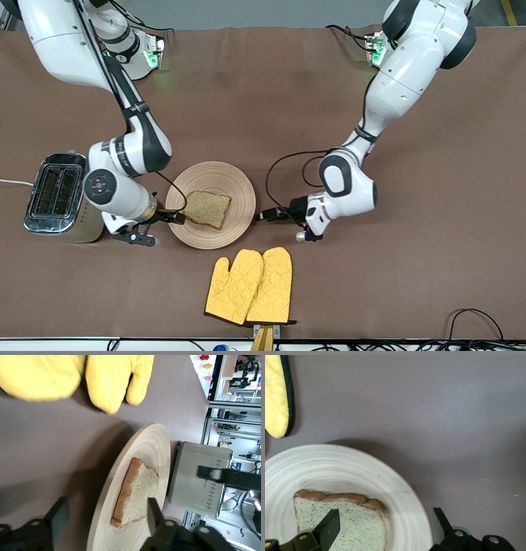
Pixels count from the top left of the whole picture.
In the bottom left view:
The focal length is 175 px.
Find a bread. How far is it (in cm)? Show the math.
Position in the image: (137, 492)
Edge pixels: (127, 524), (147, 466)
Size in pixels = √((147 − 127)² + (524 − 466)²) = 61 px
Real size ≈ 8.1 cm
Distance = focal length × real size / size in pixels = 175 × 8.1 / 61 = 23.2 cm
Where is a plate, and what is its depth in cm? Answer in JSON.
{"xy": [153, 443], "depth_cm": 29.8}
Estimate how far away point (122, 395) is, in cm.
22.1
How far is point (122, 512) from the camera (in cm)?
21.2
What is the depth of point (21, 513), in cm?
16.0
